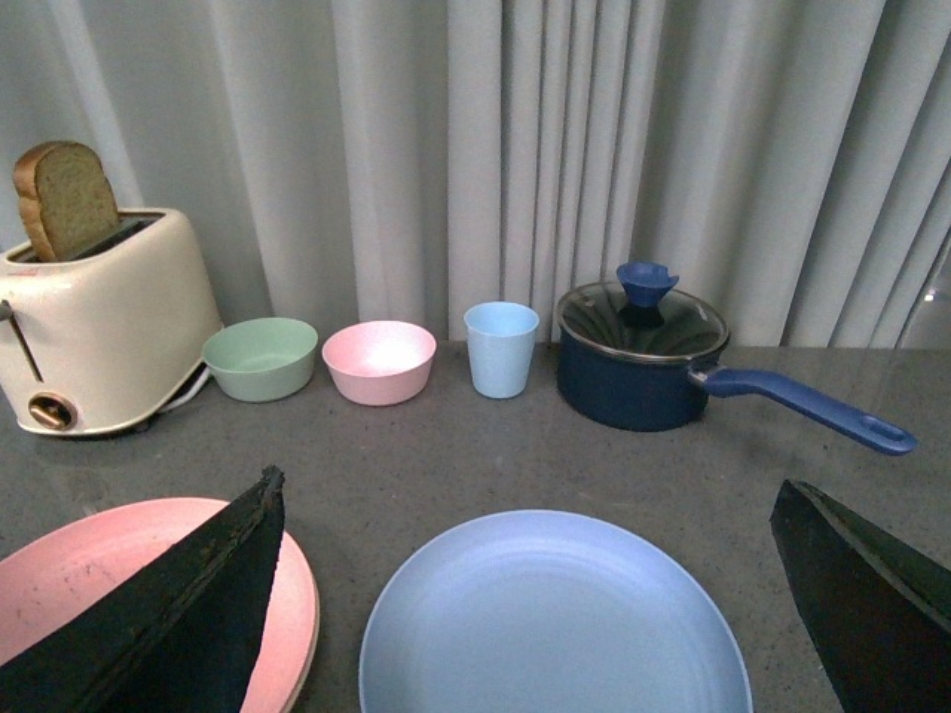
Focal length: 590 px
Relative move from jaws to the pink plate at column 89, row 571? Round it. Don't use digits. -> twenty-seven centimetres left / twenty-five centimetres down / twenty centimetres forward
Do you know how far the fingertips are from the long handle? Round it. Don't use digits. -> forty-three centimetres
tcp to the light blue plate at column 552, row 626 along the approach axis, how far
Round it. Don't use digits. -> seventeen centimetres
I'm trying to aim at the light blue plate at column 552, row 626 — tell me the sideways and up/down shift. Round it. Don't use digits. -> four centimetres right / twenty-seven centimetres down
